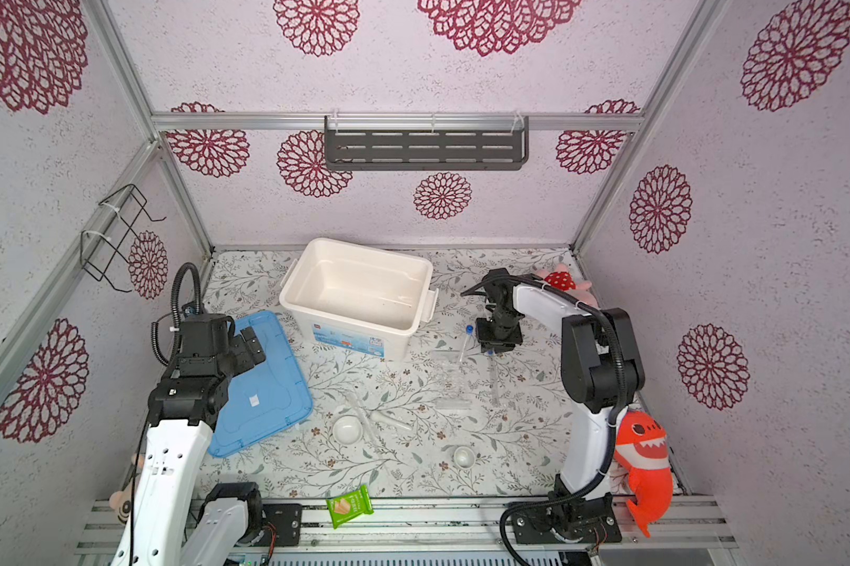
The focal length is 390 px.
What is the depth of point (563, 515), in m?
0.673
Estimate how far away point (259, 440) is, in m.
0.857
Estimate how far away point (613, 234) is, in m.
1.122
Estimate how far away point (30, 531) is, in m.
0.641
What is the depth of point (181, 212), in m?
1.127
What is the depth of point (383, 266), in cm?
98.8
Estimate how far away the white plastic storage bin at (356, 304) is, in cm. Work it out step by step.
Real size ≈ 28.0 cm
Edges: (348, 358), (365, 249)
Apparent size = √((365 − 348)² + (358 − 249)²) = 110 px
Distance = focal length × real size ÷ apparent size = 390 × 28.0 ÷ 110 = 99.3 cm
